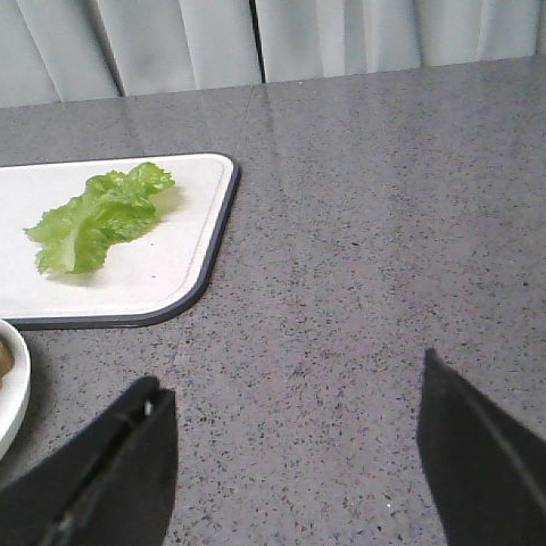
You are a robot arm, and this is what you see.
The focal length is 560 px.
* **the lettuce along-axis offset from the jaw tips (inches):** 14.5
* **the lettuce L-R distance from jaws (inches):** left by 5.9
